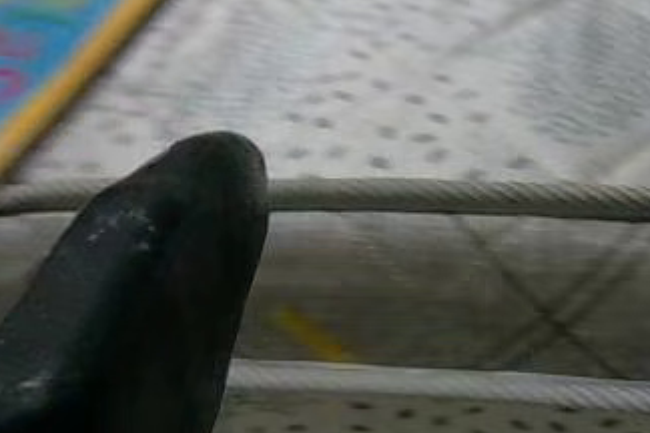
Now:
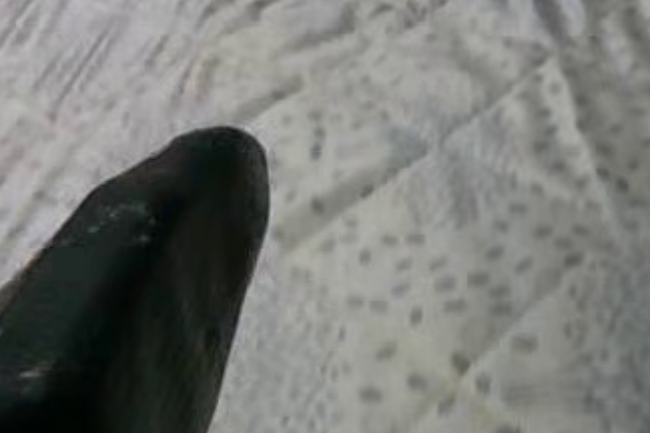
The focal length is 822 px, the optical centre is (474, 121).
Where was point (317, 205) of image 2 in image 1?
out of view
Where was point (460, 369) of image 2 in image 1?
out of view
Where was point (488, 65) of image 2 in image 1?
out of view
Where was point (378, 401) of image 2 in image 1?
out of view
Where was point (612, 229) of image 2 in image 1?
out of view
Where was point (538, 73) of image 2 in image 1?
out of view
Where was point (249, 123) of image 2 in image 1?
out of view
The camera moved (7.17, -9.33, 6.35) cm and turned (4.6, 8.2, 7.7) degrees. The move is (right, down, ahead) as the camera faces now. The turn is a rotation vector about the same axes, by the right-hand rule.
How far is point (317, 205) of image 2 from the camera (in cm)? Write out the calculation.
Match in image 1: out of view, so can't triangulate
Depth ≈ 36.0 cm
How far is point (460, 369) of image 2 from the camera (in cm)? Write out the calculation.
Match in image 1: out of view, so can't triangulate
Depth ≈ 28.1 cm
